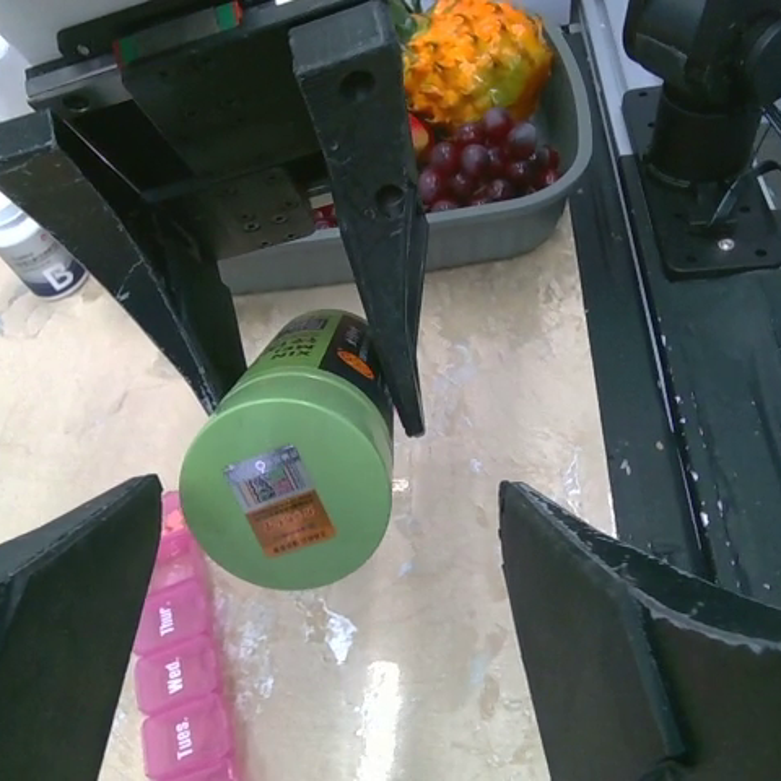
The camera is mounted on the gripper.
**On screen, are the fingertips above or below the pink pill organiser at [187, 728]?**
above

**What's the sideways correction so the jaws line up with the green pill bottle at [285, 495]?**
1 cm to the left

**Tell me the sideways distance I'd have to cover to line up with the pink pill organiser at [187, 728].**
7 cm to the left

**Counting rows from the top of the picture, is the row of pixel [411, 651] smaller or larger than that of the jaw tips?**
larger

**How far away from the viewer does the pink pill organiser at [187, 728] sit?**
approximately 29 cm

